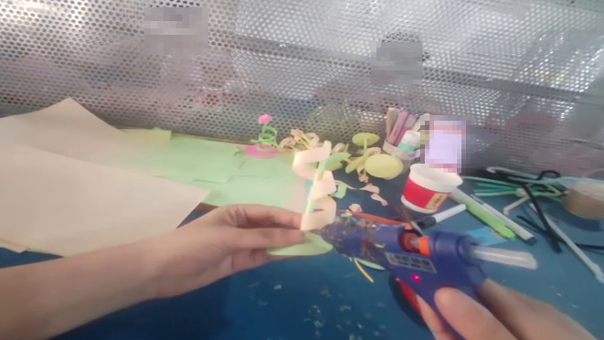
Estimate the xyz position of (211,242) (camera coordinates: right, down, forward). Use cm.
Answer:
(-6.5, 6.7, 22.5)

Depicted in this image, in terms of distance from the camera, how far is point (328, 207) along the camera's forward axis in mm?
263

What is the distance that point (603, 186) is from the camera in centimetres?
53.6

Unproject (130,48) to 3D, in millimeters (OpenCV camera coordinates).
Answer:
(-773, -710, 1160)

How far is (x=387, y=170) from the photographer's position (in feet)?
1.694

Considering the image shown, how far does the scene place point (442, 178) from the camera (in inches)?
16.77

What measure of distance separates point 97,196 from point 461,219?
49.8cm

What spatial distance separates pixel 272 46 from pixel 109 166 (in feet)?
3.411

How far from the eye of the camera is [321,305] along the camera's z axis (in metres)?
0.289

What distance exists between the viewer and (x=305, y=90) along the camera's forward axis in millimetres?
1247

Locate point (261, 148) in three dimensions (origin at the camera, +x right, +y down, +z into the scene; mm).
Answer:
(-78, -54, 547)

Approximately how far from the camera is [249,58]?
117.0 cm

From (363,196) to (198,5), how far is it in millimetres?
1235

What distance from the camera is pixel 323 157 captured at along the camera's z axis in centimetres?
25.7

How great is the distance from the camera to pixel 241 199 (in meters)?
0.402

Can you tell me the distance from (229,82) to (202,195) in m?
0.998
